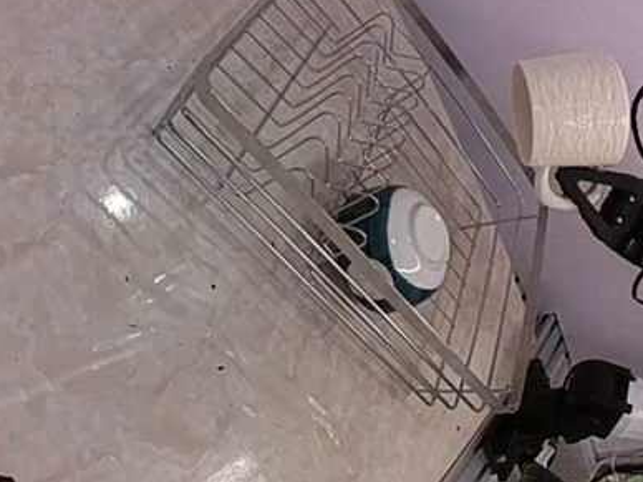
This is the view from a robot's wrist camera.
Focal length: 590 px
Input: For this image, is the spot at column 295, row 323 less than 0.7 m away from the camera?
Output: Yep
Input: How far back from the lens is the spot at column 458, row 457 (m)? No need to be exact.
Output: About 0.61 m
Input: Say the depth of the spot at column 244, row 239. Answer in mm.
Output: About 470 mm
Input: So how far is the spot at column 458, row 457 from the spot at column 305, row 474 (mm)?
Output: About 231 mm
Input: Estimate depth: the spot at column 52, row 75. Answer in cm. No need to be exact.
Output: About 38 cm
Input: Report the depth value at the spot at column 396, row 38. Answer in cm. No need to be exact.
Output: About 74 cm
